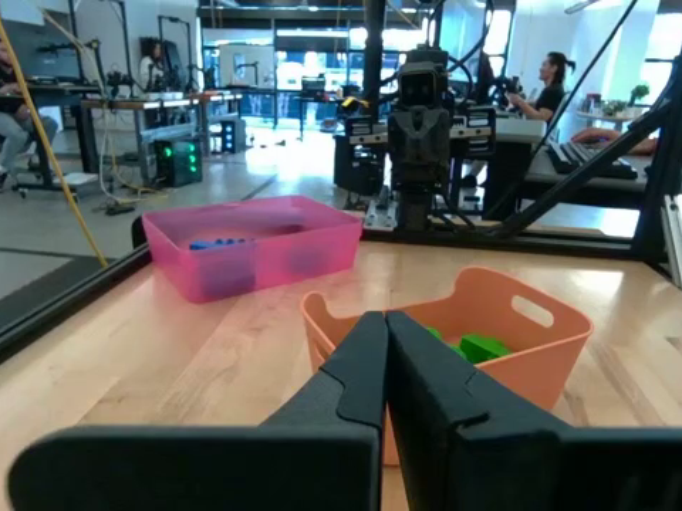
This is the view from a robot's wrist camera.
Is pixel [7, 219] less than 6.9 metres from the camera?
Answer:
Yes.
i need the depth for pixel [39, 256]
Use metres.
Answer:
2.9
Taking depth into account, what's the distance between pixel [39, 256] and pixel [408, 166]? Use metres.
Answer:
2.9
